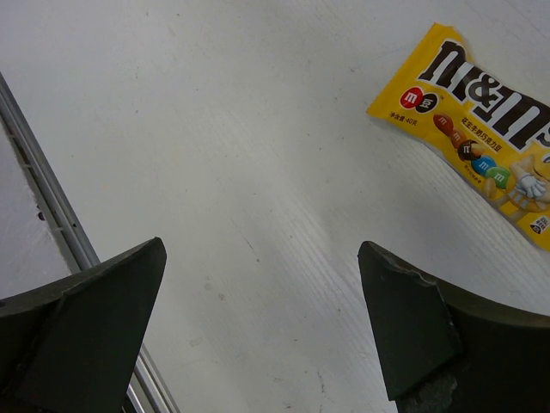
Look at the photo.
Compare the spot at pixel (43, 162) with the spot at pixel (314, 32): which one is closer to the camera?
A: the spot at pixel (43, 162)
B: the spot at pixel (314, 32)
B

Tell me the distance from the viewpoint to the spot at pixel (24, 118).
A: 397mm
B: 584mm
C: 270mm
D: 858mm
A

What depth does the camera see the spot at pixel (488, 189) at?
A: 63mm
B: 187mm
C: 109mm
B

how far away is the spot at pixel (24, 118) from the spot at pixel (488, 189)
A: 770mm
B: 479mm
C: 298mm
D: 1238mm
B

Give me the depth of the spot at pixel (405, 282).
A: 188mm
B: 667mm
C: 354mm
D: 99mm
D

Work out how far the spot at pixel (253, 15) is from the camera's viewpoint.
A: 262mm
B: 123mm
A

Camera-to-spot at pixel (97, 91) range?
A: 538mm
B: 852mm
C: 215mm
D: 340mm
D

